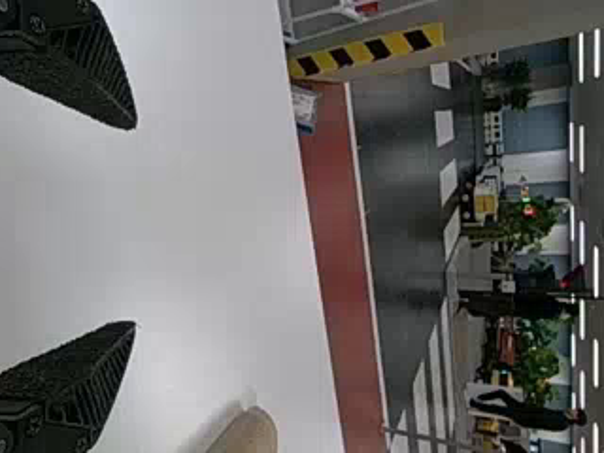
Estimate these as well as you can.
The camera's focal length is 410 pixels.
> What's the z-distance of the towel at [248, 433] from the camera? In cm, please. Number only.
41.1
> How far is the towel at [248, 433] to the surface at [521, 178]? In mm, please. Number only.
12548
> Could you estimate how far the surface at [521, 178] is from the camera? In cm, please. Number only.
1127.6
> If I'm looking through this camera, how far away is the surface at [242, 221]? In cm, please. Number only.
44.6
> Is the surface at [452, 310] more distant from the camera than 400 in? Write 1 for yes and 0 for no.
0
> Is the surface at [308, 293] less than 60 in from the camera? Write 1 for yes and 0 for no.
1
